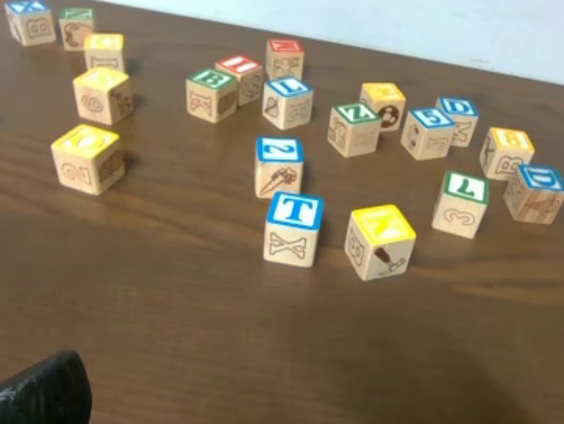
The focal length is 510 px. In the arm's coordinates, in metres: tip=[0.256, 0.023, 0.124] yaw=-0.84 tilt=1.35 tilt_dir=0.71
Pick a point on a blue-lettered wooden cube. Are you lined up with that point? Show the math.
Blue-lettered wooden cube: pixel (292, 213)
Spot straight below the gripper: below the image
Gap right in the image ≈ -0.017 m
Gap up in the image ≈ 0.173 m
Image right, in the arm's axes = (cos(yaw), sin(yaw)) = (cos(-0.84), sin(-0.84)) = (0.667, -0.745)
Image up, in the arm's axes = (-sin(yaw), cos(yaw)) = (0.745, 0.667)
Move = gap right * image right + gap up * image up = -0.017 * (0.667, -0.745) + 0.173 * (0.745, 0.667) = (0.118, 0.128) m
Target = tip + move = (0.256, 0.023) + (0.118, 0.128) = (0.374, 0.151) m
Length of the move = sqrt(0.118^2 + 0.128^2) = 0.174 m
Lined up (within 0.02 m)? 0.174 >= 0.02, so no
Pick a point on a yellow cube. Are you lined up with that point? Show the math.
Yellow cube: pixel (380, 230)
Spot straight below the gripper: below the image
Gap right in the image ≈ 0.033 m
Gap up in the image ≈ 0.167 m
Image right, in the arm's axes = (cos(yaw), sin(yaw)) = (cos(-0.84), sin(-0.84)) = (0.667, -0.745)
Image up, in the arm's axes = (-sin(yaw), cos(yaw)) = (0.745, 0.667)
Move = gap right * image right + gap up * image up = 0.033 * (0.667, -0.745) + 0.167 * (0.745, 0.667) = (0.146, 0.087) m
Target = tip + move = (0.256, 0.023) + (0.146, 0.087) = (0.402, 0.110) m
Length of the move = sqrt(0.146^2 + 0.087^2) = 0.170 m
Lined up (within 0.02 m)? 0.170 >= 0.02, so no
